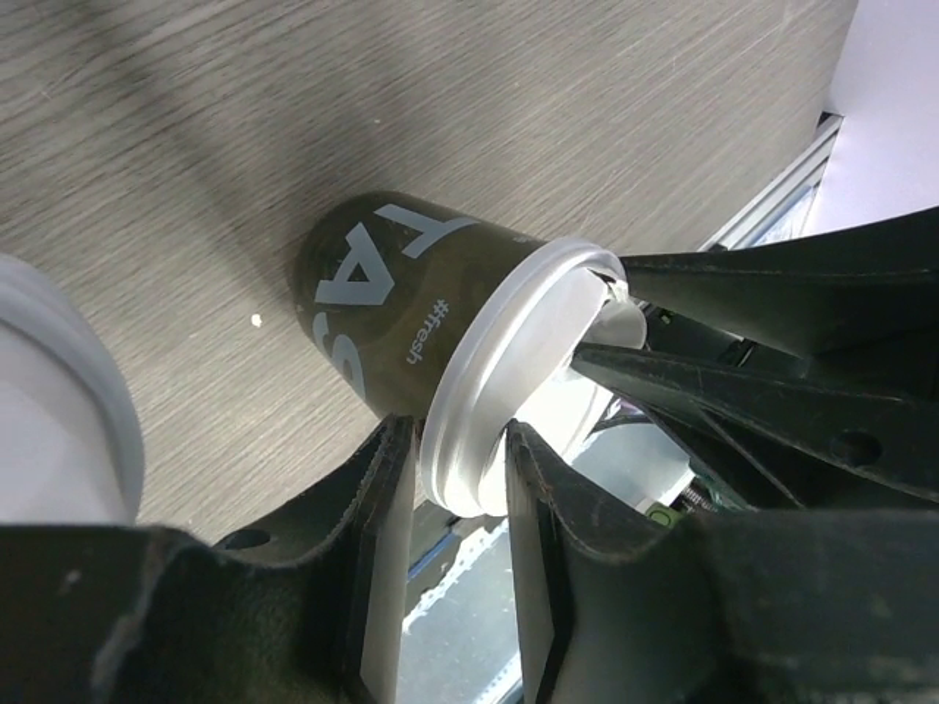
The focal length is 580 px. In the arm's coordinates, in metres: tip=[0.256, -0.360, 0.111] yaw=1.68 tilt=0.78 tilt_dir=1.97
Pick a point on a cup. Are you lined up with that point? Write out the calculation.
Cup: pixel (451, 316)
Going straight down, the gripper lands at: (406, 386)
Offset right in the picture: about 0.012 m
Offset up in the picture: about 0.021 m
Picture right, in the arm's axes = (cos(yaw), sin(yaw)) = (cos(1.68), sin(1.68)) = (-0.109, 0.994)
Picture up, in the arm's axes = (-sin(yaw), cos(yaw)) = (-0.994, -0.109)
Move = offset right * picture right + offset up * picture up = 0.012 * (-0.109, 0.994) + 0.021 * (-0.994, -0.109) = (-0.022, 0.010) m
New position = tip + move = (0.256, -0.360) + (-0.022, 0.010) = (0.234, -0.350) m
Length of the move = sqrt((-0.022)^2 + 0.010^2) = 0.024 m
Lined up (within 0.02 m)? 0.024 >= 0.02, so no
